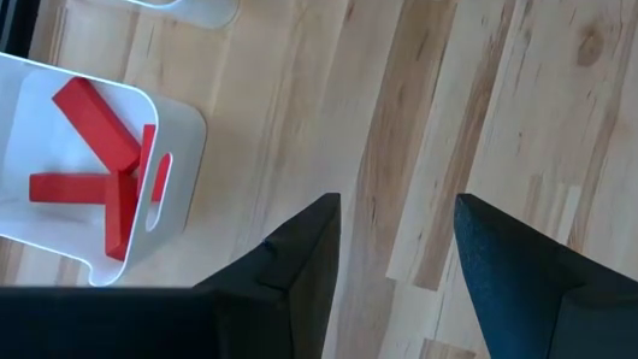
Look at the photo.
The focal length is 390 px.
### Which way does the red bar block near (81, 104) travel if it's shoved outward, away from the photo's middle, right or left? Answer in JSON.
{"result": "left"}

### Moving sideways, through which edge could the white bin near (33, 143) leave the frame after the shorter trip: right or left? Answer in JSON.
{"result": "left"}

